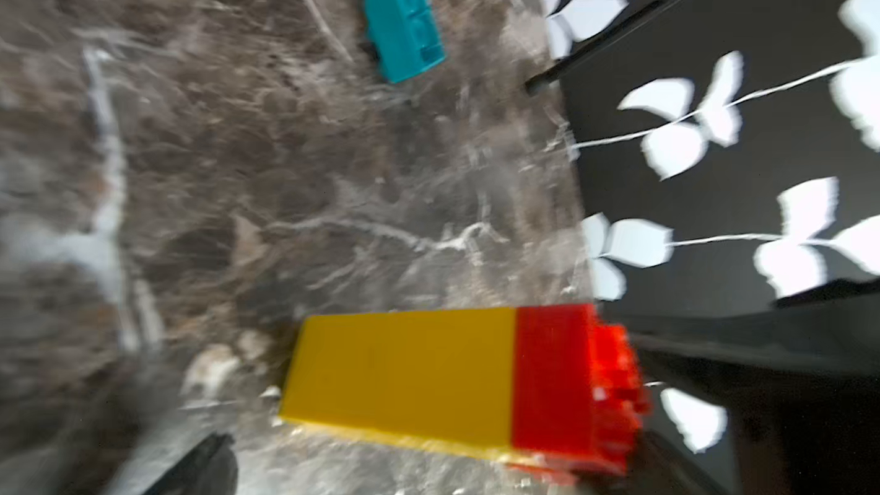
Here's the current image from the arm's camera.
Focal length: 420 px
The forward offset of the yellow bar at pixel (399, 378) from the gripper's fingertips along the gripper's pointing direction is 2.1 centimetres.
